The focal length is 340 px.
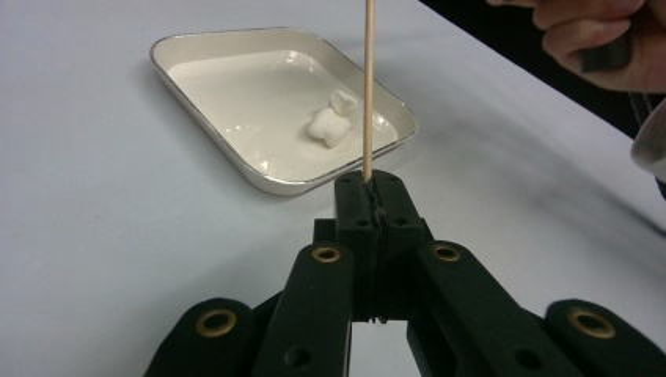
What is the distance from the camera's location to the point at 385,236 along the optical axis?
0.080m

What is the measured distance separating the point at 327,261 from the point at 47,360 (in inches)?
4.48

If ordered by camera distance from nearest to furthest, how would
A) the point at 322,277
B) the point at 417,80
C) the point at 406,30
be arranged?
1. the point at 322,277
2. the point at 417,80
3. the point at 406,30

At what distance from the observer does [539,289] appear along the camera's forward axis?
0.209 m

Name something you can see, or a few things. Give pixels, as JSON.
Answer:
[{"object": "thin wooden skewer", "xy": [368, 87]}]

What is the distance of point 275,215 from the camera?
0.184 m

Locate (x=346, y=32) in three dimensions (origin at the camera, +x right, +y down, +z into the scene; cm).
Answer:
(1.5, -17.4, 37.7)

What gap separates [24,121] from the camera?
173 millimetres

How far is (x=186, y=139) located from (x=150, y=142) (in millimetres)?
19

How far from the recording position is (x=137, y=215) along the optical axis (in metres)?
0.159

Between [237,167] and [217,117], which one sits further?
[217,117]

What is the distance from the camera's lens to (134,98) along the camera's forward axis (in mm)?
209

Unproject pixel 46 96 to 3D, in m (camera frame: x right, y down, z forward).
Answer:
(-0.159, -0.051, 0.188)

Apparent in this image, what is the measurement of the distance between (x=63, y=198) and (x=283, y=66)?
0.187 metres

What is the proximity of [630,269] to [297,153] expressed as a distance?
0.861 ft

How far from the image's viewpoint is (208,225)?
167 mm

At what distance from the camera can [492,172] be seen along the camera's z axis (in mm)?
282

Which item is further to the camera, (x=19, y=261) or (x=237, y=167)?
(x=237, y=167)
